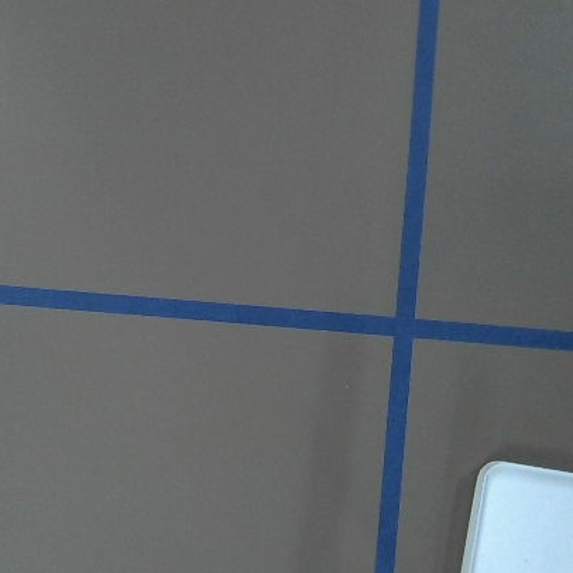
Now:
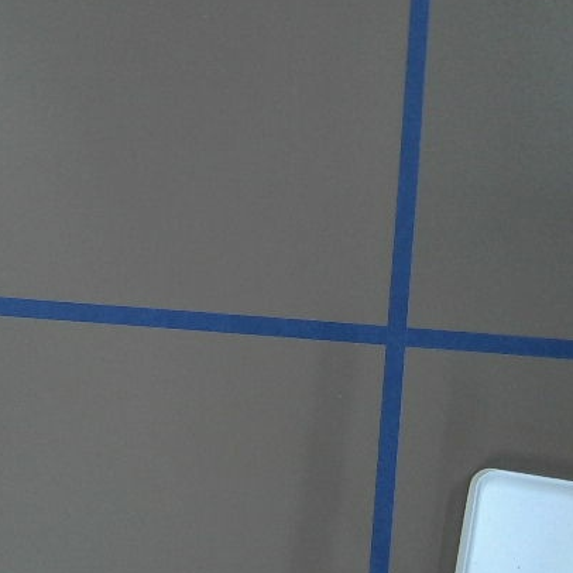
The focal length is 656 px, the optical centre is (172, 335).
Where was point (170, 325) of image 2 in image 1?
[176, 315]
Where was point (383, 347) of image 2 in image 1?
[391, 339]
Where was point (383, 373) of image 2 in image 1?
[390, 364]
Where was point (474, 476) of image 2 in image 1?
[482, 468]
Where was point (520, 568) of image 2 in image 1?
[527, 561]
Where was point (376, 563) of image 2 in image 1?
[382, 556]
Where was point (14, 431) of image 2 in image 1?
[18, 421]
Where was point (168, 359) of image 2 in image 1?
[174, 349]
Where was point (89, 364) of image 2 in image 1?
[94, 354]
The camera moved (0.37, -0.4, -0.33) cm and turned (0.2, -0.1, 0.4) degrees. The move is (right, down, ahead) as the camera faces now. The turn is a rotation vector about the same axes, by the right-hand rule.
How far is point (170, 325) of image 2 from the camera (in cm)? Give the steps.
Match in image 1: (176, 315)
Lens distortion: small
Without the rotation = (176, 315) rotated by (-0.2, 0.1, -0.4) degrees = (177, 317)
Parallax in y = 317 - 325 = -8 px, too small to triangulate
Estimated depth ≈ 35.0 cm
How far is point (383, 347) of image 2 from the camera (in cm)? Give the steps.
Match in image 1: (391, 339)
Lens distortion: small
Without the rotation = (391, 339) rotated by (-0.2, 0.1, -0.4) degrees = (392, 340)
Parallax in x = 392 - 383 = 9 px, too small to triangulate
Estimated depth ≈ 34.6 cm
